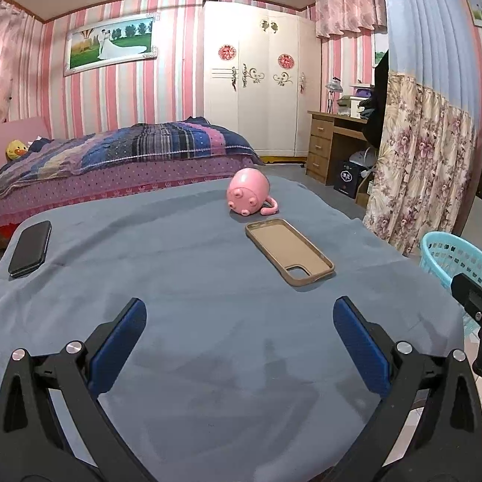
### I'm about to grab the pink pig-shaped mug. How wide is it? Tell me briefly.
Around 3.3 inches, I'd say.

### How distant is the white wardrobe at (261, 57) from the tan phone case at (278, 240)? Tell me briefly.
Best guess: 109.8 inches.

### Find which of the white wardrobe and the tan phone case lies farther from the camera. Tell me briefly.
Looks like the white wardrobe.

